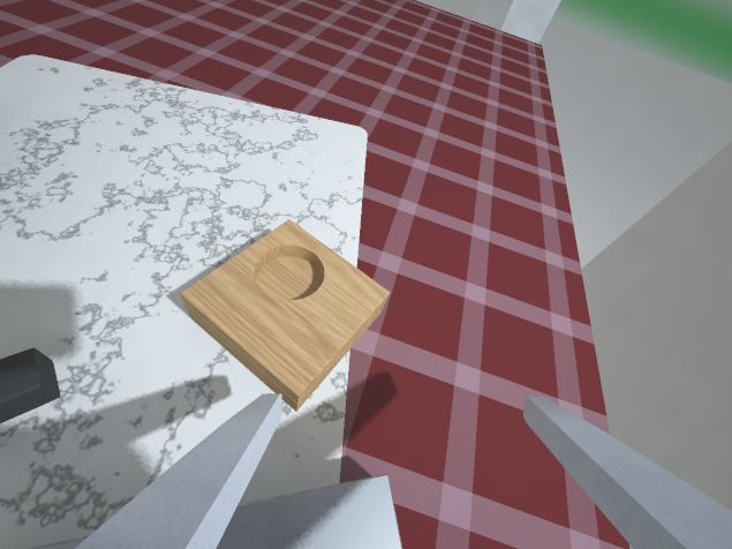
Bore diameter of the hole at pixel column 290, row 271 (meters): 0.03
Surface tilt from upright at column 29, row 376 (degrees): 89
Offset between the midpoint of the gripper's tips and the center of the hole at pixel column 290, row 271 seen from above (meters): 0.07
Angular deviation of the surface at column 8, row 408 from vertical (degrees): 0
